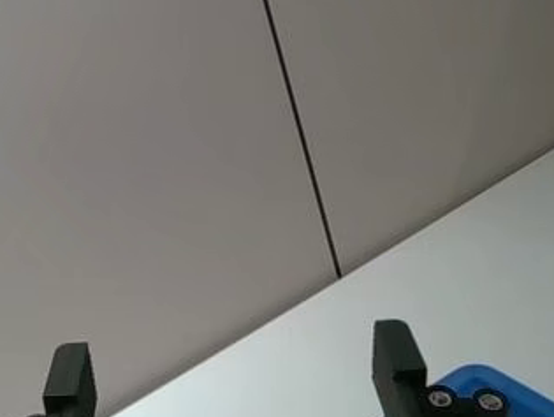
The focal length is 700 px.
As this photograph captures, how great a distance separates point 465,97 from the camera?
2.194ft

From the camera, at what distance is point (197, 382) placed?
0.544m

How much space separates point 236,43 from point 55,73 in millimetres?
143

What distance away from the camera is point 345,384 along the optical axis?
0.509 m

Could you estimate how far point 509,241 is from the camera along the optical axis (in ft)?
2.018

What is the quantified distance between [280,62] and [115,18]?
5.66 inches

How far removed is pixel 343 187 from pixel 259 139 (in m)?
0.100

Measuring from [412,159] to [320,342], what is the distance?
0.200m

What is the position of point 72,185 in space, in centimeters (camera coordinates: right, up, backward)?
(-14.5, 1.6, -48.5)

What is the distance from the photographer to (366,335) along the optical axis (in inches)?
21.69

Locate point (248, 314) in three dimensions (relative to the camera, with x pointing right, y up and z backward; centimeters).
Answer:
(-2.5, -8.7, -59.8)

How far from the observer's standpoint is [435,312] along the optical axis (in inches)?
21.91

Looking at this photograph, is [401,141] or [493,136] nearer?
[401,141]

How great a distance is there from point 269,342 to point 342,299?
0.238 feet

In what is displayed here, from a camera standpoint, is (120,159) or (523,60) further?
(523,60)

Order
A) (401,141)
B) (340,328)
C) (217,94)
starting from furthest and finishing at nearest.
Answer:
(401,141) → (340,328) → (217,94)

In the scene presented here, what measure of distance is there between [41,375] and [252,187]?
214 millimetres

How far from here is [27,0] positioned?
1.425 feet

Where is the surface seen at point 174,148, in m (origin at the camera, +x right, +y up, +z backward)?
(-0.078, 0.045, -0.521)

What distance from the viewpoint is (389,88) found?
618 millimetres

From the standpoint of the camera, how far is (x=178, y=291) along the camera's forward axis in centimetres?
55.5

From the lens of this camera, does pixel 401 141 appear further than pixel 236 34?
Yes

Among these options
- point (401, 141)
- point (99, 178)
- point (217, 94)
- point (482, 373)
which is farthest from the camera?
point (401, 141)
